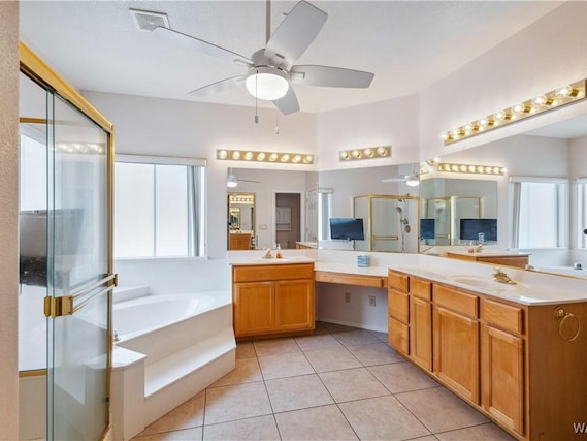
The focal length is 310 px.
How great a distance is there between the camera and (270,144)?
4154 millimetres

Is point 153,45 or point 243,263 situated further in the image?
point 243,263

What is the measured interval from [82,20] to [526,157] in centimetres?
360

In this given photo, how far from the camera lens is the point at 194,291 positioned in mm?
3883

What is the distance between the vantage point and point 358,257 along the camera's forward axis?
3865mm

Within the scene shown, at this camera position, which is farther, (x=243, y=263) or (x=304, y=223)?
(x=304, y=223)

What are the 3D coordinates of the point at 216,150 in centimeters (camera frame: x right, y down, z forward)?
(-99, -90, 398)

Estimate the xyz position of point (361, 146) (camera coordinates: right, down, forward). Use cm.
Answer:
(88, -96, 395)

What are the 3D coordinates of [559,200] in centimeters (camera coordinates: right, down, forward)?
(194, -14, 219)

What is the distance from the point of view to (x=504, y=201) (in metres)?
2.62

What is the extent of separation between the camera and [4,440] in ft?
2.23

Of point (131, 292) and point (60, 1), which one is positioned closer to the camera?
point (60, 1)

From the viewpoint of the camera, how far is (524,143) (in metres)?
2.40

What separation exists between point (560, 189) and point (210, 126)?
3.62 metres

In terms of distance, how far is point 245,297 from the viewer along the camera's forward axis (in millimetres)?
3471

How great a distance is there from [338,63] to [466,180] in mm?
1672

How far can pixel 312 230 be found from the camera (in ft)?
13.7

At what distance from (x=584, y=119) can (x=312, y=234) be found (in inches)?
114

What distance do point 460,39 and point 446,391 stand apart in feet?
9.55

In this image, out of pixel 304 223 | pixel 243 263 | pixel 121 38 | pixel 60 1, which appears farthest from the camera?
pixel 304 223

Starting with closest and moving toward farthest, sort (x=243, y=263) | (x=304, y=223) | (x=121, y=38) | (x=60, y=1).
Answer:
1. (x=60, y=1)
2. (x=121, y=38)
3. (x=243, y=263)
4. (x=304, y=223)

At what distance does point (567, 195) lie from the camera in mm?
2133

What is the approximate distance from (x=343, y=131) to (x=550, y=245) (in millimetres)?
2614
